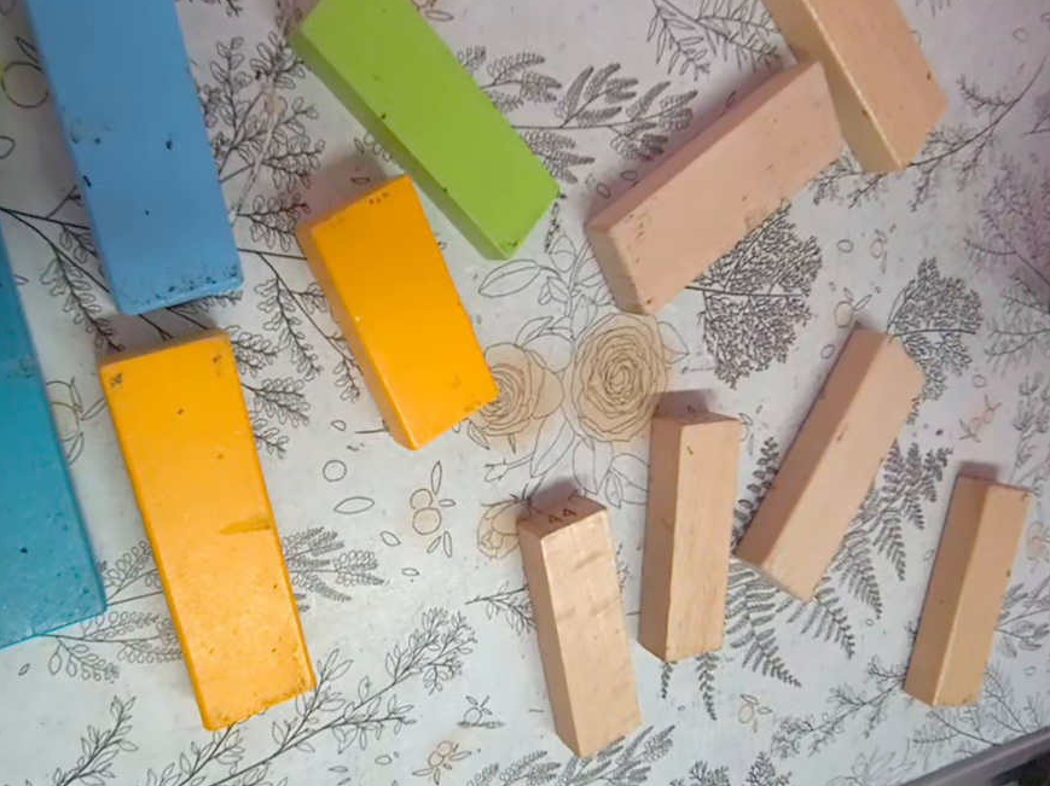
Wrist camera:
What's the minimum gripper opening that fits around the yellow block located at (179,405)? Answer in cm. Approx. 2.8 centimetres.
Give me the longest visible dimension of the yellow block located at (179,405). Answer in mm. Approx. 89 millimetres.
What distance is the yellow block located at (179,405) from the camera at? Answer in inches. Approx. 7.3 inches.
